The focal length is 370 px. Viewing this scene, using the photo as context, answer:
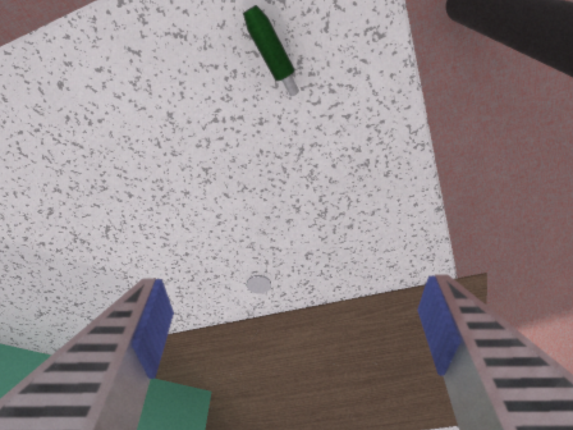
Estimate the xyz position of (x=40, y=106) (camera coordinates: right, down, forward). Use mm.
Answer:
(-132, -59, 196)

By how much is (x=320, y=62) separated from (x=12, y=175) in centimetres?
19.5

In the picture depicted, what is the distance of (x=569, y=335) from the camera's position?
1.658 metres

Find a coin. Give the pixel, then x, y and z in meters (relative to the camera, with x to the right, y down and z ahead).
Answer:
(259, 284), at (-0.020, 0.051, 0.279)

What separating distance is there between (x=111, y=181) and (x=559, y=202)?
1412 millimetres

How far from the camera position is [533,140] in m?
1.064

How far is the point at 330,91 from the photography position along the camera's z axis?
0.622ft

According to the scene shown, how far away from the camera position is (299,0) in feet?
0.535

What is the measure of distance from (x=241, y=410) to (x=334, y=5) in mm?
385

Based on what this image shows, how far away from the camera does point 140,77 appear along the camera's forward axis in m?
0.186

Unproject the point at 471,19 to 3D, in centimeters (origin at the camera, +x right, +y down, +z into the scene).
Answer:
(38.6, -41.0, 73.2)

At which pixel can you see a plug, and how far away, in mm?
[270, 47], 166 mm

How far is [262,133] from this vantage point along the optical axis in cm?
20.5

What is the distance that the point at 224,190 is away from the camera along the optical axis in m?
0.229

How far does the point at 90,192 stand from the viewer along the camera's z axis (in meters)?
0.230
